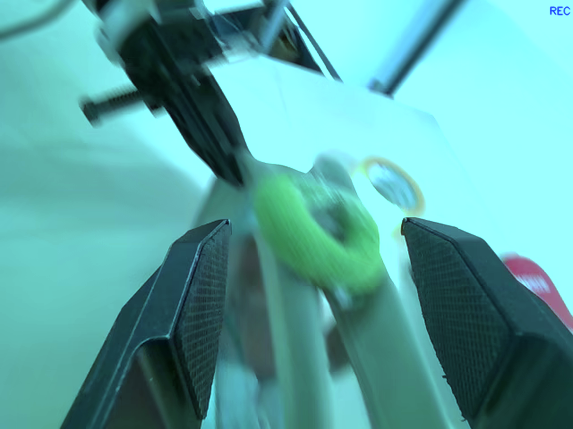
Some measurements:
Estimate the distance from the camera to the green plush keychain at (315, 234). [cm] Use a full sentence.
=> The green plush keychain at (315, 234) lies at roughly 14.6 cm from the camera.
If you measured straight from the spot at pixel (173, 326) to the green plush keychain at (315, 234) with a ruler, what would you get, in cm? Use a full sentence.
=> In the real scene, the spot at pixel (173, 326) and the green plush keychain at (315, 234) are separated by 9.3 cm, point to point.
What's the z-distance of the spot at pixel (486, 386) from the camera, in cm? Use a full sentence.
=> From the lens, the spot at pixel (486, 386) is about 6.3 cm away.
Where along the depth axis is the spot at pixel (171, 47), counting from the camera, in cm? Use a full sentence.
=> The spot at pixel (171, 47) sits 19.8 cm from the camera.
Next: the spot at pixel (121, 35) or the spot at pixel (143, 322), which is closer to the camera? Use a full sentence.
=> Between the spot at pixel (121, 35) and the spot at pixel (143, 322), the one more in the foreground is the spot at pixel (143, 322).
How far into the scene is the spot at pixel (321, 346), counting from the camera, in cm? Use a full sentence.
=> The camera sees the spot at pixel (321, 346) at a depth of 14.1 cm.
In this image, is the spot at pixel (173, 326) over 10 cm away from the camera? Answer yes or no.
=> no
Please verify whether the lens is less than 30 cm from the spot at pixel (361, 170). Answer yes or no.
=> no
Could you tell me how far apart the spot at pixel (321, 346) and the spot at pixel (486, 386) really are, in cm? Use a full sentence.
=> A straight line from the spot at pixel (321, 346) to the spot at pixel (486, 386) would be 8.4 cm long.
